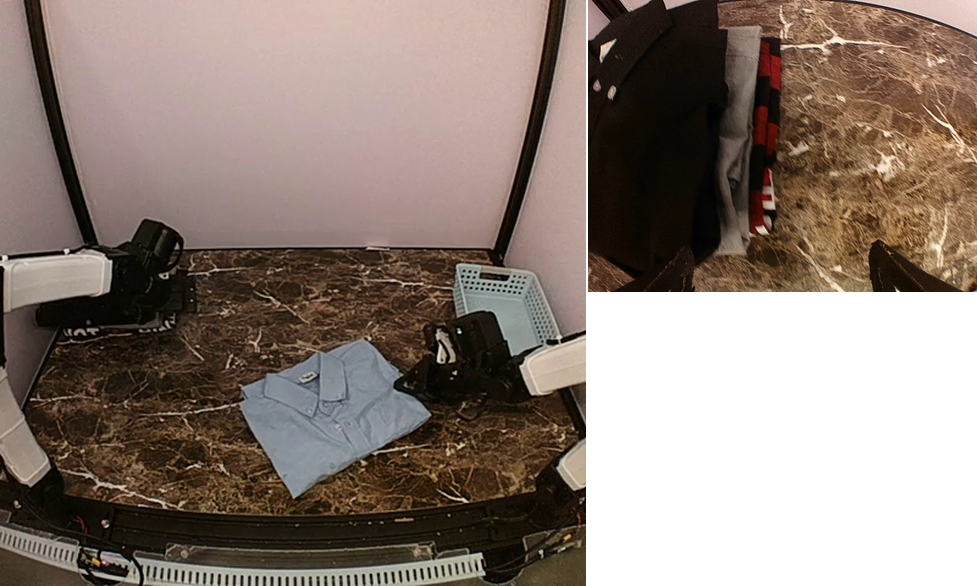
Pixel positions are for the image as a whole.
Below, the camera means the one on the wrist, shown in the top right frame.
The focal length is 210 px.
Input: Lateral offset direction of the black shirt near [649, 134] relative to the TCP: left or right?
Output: Left
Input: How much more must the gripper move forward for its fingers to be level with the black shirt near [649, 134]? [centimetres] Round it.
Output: 7 centimetres
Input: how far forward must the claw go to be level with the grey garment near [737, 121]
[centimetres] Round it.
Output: 10 centimetres
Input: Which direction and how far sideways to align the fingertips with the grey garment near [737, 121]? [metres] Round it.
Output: Left by 0.04 metres
